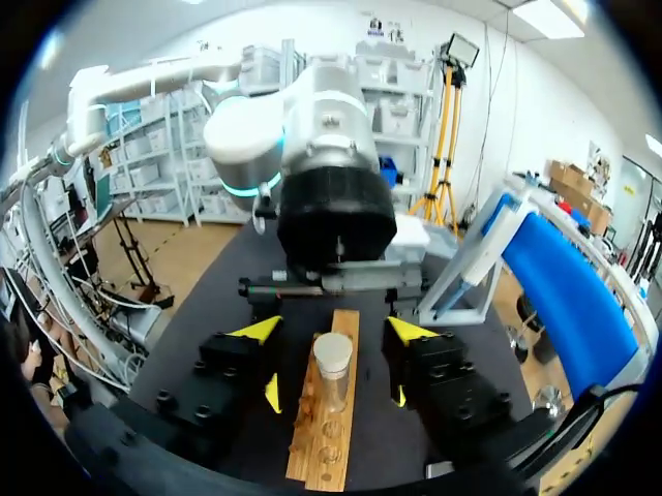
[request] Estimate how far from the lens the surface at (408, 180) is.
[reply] Depth: 1800 mm.
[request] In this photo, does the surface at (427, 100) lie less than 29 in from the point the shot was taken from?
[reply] No.
